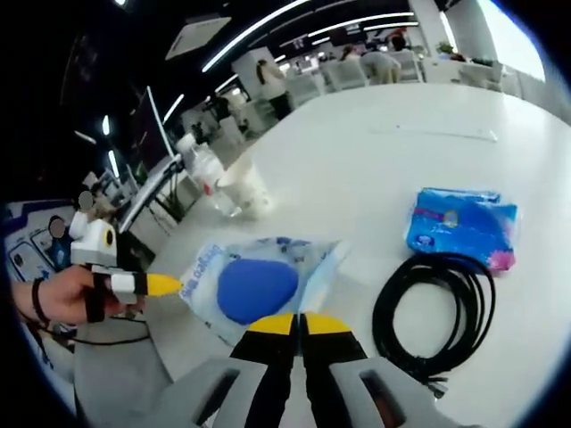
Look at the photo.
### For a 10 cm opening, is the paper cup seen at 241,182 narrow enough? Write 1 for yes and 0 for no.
1

